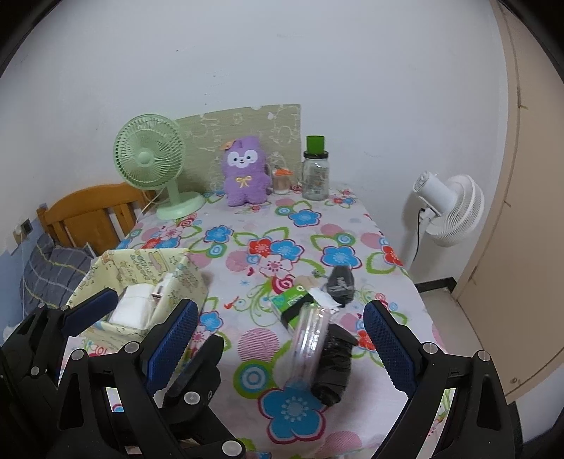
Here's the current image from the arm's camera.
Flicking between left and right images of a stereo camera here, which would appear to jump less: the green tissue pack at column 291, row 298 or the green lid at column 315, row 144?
the green lid

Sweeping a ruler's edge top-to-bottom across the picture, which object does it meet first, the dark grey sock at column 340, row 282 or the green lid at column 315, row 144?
the green lid

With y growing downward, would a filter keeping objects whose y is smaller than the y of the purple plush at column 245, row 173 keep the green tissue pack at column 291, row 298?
no

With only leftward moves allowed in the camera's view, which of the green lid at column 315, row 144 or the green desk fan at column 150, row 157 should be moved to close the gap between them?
the green lid

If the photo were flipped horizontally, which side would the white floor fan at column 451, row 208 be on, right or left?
left

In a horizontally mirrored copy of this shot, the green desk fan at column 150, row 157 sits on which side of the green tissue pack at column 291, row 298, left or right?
right

